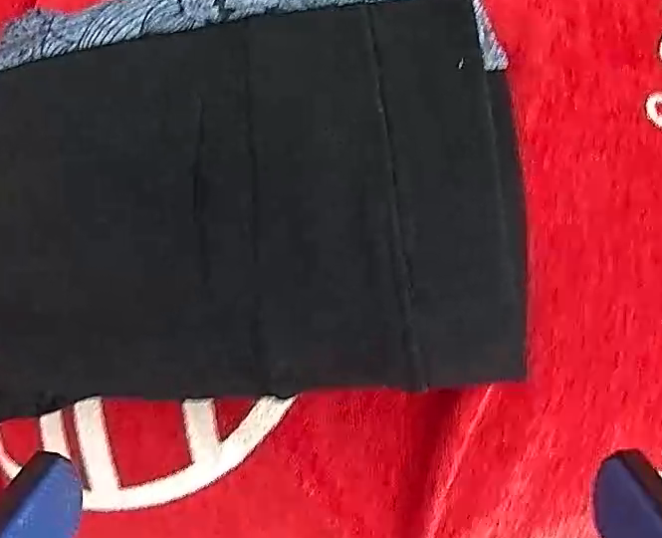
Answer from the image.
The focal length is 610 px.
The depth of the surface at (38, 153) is 264 mm.
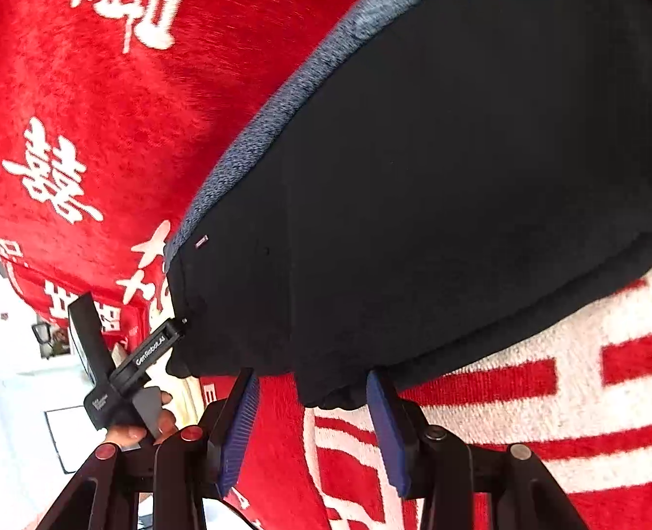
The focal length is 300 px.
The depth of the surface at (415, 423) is 81 mm.
